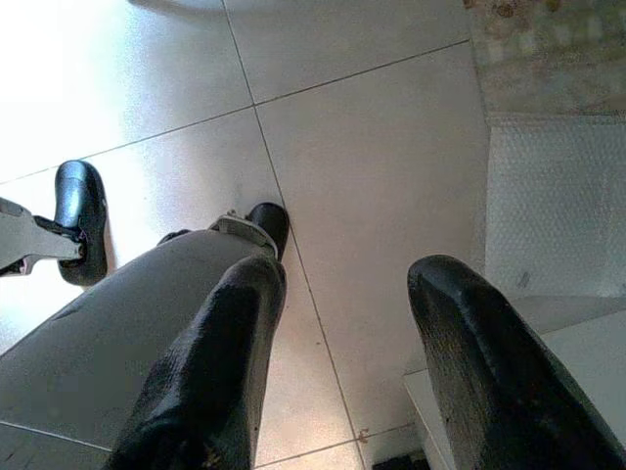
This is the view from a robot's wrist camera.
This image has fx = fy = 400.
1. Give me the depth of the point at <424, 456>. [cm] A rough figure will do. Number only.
69
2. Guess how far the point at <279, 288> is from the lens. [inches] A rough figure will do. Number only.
4
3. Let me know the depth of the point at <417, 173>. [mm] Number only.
625
